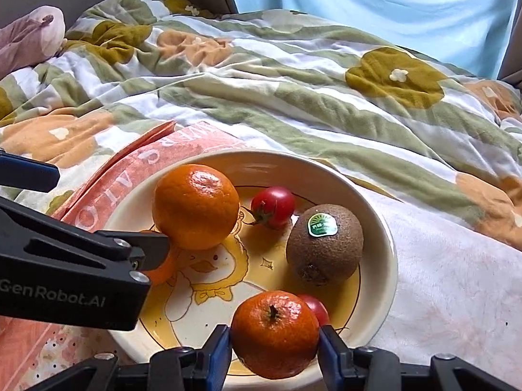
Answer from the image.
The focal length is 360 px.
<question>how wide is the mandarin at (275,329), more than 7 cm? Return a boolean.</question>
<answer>false</answer>
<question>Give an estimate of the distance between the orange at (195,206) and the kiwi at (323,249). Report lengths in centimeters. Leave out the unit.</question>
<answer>8.5</answer>
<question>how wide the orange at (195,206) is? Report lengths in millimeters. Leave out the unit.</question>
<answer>58</answer>
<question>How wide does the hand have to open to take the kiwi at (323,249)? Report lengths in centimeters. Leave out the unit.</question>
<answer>4.8</answer>
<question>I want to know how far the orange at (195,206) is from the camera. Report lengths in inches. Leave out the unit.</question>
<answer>8.9</answer>
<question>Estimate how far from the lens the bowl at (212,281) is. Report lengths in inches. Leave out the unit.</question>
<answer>9.6</answer>
